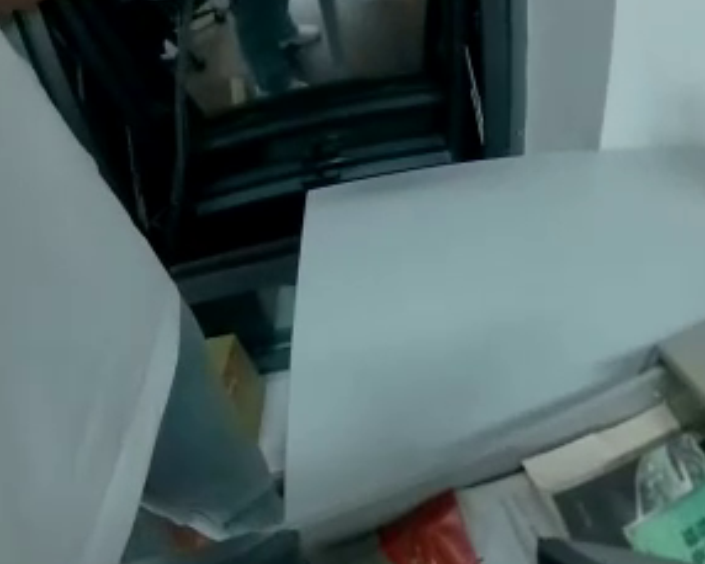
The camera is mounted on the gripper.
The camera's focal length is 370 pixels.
camera-to-green packet near (696, 530) distance ... 76 millimeters.
the spot at (356, 227) distance from lens ... 380 millimeters.
farther item, the spot at (688, 363) vs the spot at (656, 208) ... The spot at (656, 208).
